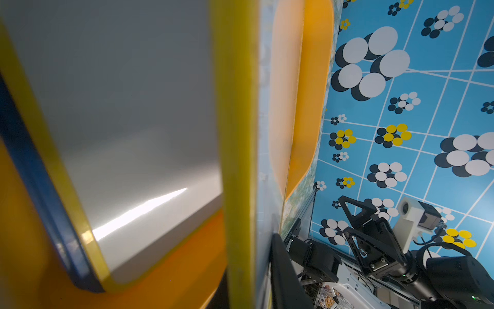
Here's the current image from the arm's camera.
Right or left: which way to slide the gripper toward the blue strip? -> left
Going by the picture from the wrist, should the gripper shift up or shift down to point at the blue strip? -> down
